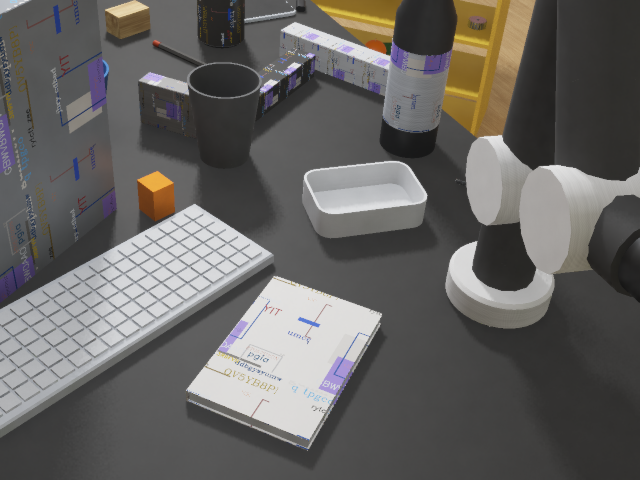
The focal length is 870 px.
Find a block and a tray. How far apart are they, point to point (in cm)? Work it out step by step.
Block: at (156, 196), depth ≈ 100.0 cm
Tray: at (363, 194), depth ≈ 108.5 cm
Gap in the image plane ≈ 24.1 cm
Depth gap = 108.5 - 100.0 = 8.5 cm
Distance = √(gap in the image plane² + depth gap²) = √(24.1² + 8.5²) = 25.6 cm
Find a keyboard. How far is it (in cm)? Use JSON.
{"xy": [115, 307], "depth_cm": 88.3}
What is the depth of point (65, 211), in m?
0.943
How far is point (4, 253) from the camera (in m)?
0.875
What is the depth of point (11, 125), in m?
0.820
